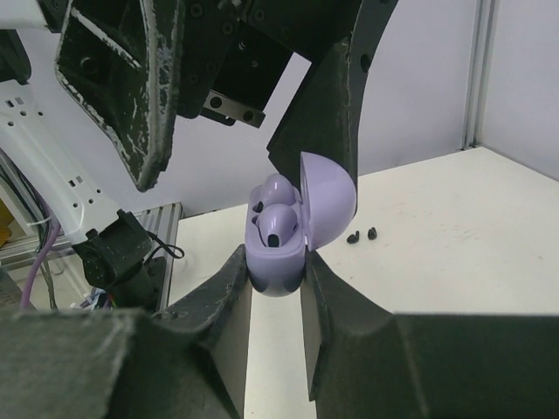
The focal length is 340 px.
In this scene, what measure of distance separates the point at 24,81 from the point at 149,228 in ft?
1.219

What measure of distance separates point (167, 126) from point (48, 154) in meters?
0.392

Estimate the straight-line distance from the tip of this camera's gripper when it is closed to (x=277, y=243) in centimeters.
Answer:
4.2

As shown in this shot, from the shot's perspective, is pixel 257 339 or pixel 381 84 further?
pixel 381 84

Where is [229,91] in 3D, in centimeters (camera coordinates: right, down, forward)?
(-2.7, -6.2, 17.5)

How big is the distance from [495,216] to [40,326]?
640 mm

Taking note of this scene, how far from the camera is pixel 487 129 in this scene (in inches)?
30.64

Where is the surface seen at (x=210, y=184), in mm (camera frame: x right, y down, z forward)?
(-163, -63, 783)

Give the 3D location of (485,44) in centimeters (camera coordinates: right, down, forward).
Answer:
(43.2, -35.3, 71.1)

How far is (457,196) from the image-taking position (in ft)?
2.020

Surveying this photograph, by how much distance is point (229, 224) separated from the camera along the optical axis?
0.666 m

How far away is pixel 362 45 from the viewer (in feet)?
0.497

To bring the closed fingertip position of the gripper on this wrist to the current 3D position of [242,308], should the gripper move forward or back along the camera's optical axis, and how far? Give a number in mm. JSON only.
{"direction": "back", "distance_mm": 49}

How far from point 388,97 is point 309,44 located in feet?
2.146

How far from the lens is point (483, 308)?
0.407m

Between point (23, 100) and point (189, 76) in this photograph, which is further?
point (23, 100)

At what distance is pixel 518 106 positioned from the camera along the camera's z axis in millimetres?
681

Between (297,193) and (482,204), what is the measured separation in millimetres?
576

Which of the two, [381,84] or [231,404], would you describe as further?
[381,84]

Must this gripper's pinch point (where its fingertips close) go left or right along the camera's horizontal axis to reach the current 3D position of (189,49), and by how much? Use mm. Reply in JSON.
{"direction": "left", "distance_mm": 38}

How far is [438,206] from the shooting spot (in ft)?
1.974

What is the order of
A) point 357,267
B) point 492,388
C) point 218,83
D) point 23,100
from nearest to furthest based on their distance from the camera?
1. point 492,388
2. point 218,83
3. point 23,100
4. point 357,267

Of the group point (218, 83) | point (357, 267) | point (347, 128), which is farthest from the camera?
point (357, 267)

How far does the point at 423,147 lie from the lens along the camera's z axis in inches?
32.79

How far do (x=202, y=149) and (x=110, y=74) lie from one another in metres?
0.631

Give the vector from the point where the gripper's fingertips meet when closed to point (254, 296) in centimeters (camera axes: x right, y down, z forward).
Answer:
(-3.6, 10.4, 34.0)

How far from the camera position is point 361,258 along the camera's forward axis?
1.704 feet
